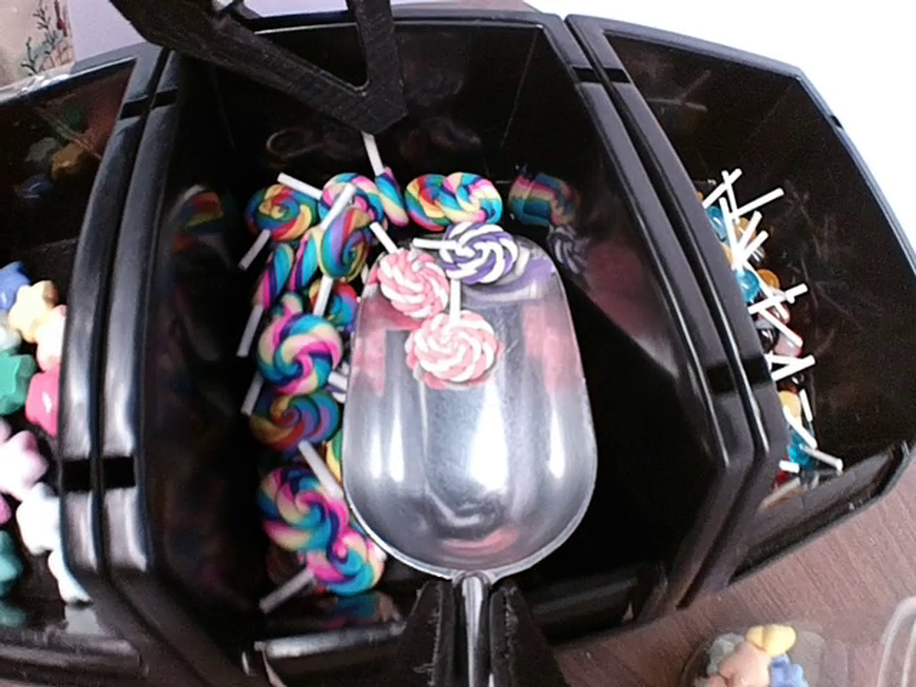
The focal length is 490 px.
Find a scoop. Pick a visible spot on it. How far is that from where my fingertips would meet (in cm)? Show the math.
Where the fingertips would meet: pixel (473, 600), depth ≈ 9.2 cm
Scoop: pixel (468, 483), depth ≈ 9.8 cm
Ahead = object depth − fingertip depth = 9.8 − 9.2 = 0.6 cm
Right of the fingertips ≈ -0.1 cm
Down from the fingertips ≈ -2.5 cm
Total distance = √(ahead² + right² + down²) = √(0.6² + (-0.1)² + (-2.5)²) = 2.6 cm
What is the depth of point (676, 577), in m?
0.100
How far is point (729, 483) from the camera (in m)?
0.083
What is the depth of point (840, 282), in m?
0.157
